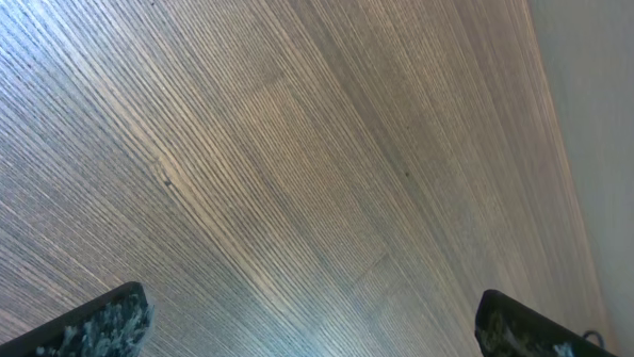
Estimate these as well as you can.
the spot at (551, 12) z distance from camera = 35.1 cm
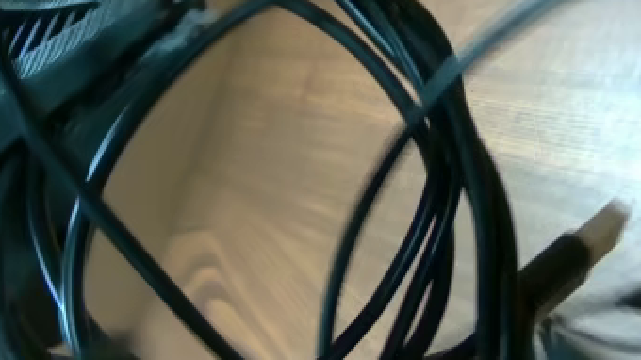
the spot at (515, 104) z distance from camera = 36.3 cm
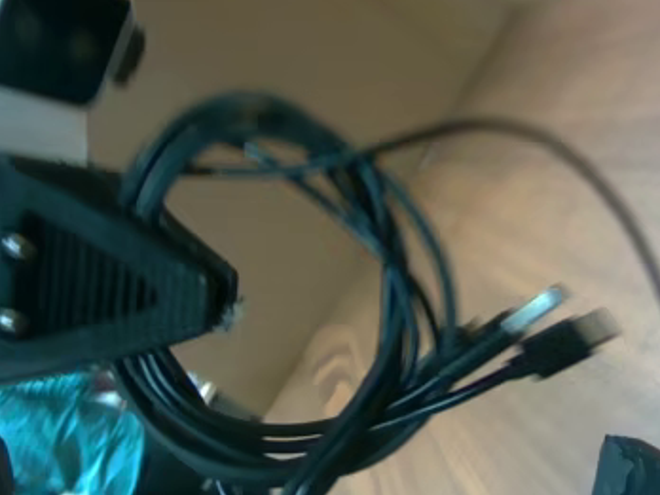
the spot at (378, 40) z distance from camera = 94.8 cm
